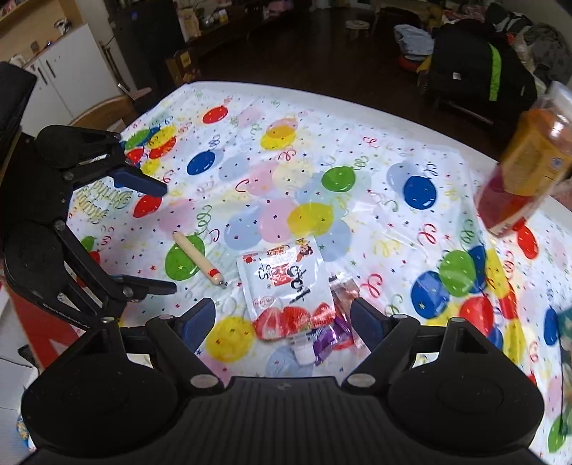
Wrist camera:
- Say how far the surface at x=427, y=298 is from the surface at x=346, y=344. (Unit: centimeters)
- The surface at x=346, y=344 lies at a distance from the surface at x=427, y=298 of about 8.8 centimeters.
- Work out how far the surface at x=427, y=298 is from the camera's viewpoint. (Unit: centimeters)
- The surface at x=427, y=298 lies at roughly 21.7 centimeters from the camera.
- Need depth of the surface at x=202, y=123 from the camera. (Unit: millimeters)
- The camera sees the surface at x=202, y=123 at a depth of 381 millimeters.
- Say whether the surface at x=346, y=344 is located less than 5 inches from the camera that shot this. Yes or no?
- no
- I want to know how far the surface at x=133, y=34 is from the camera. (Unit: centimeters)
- The surface at x=133, y=34 appears at a camera distance of 134.4 centimeters.
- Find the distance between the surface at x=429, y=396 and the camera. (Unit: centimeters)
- The surface at x=429, y=396 appears at a camera distance of 4.6 centimeters.
